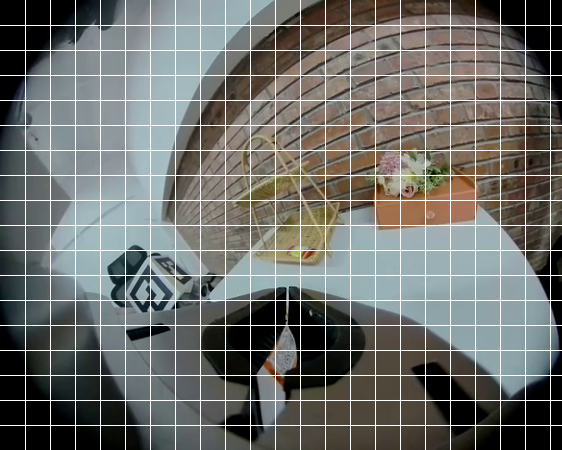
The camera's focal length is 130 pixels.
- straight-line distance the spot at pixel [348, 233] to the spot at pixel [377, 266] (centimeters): 14.8
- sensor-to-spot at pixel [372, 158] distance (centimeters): 33.5
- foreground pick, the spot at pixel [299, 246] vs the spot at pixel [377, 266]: spot at pixel [377, 266]
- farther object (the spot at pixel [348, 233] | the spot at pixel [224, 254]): spot at pixel [224, 254]
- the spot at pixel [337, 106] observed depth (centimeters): 29.9
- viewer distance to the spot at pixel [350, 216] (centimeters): 42.4
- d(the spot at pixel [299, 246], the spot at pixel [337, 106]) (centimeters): 42.3
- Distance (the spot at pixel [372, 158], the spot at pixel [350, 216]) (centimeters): 19.8
